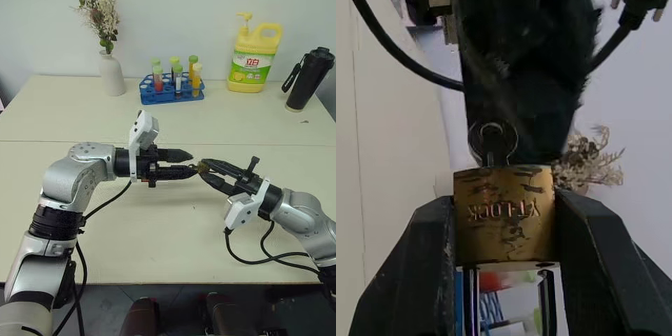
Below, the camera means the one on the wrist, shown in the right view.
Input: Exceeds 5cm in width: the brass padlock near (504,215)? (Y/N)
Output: N.
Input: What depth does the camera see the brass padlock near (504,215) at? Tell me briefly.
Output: The brass padlock near (504,215) has a depth from the camera of 9.0cm.
